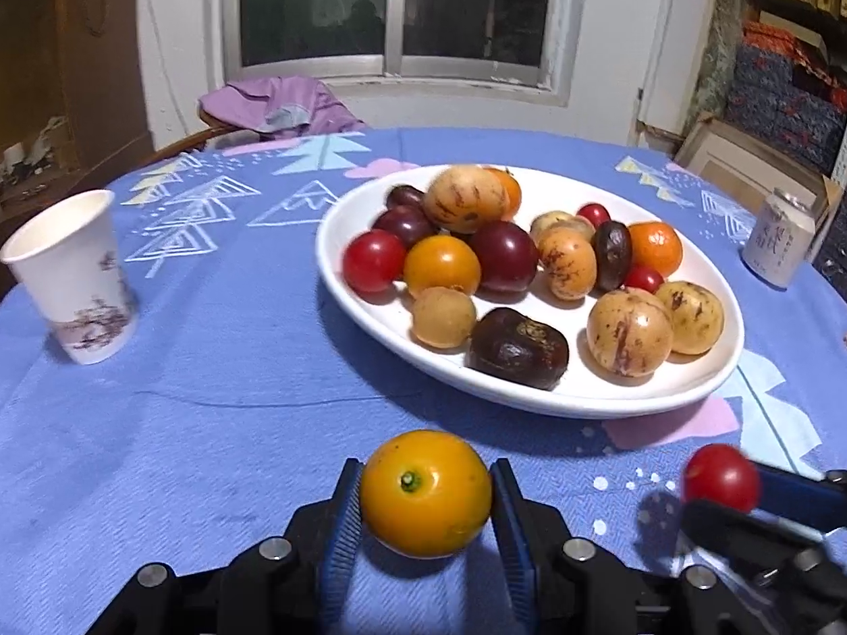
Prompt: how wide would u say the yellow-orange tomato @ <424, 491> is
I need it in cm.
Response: Approximately 3.4 cm.

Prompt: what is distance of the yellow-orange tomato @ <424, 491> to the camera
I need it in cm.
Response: Approximately 9.6 cm.

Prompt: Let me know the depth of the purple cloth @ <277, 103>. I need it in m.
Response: Approximately 0.811 m.

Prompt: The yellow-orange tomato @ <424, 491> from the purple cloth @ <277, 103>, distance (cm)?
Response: Approximately 104.5 cm.

